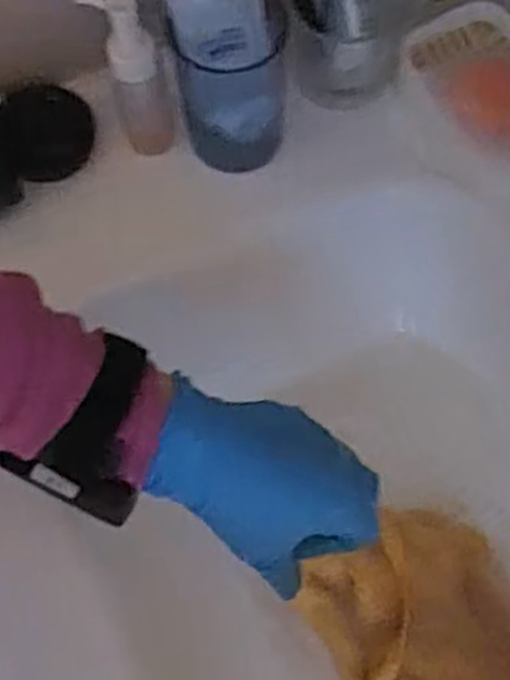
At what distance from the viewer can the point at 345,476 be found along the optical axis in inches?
17.91

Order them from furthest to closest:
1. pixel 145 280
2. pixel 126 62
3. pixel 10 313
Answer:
pixel 145 280 > pixel 126 62 > pixel 10 313

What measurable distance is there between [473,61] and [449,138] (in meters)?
0.060

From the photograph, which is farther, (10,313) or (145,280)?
(145,280)

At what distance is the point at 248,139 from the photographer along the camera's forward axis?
54.9 centimetres

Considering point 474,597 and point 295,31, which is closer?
point 295,31

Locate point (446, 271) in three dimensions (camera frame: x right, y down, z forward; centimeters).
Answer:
(13.5, -4.8, 59.4)

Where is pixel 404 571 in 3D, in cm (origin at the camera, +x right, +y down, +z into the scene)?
(10.1, 15.6, 57.8)

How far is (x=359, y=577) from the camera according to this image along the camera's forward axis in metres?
0.580

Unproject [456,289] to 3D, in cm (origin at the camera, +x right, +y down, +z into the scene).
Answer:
(14.3, -3.6, 60.1)

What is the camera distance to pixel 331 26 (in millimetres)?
519

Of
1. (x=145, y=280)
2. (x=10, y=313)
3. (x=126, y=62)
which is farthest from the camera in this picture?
(x=145, y=280)

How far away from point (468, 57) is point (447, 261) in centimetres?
13.8

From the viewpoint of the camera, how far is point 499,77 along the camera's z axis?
0.558 metres

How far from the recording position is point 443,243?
22.90 inches

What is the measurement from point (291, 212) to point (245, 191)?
0.034 metres

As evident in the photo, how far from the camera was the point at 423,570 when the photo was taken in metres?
0.576

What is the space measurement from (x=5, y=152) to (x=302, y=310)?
0.715ft

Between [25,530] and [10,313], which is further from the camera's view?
[25,530]

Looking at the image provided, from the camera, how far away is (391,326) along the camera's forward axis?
0.605m

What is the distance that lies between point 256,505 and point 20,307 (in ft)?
0.475

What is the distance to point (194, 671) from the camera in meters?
0.550

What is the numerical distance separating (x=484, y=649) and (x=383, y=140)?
0.340m
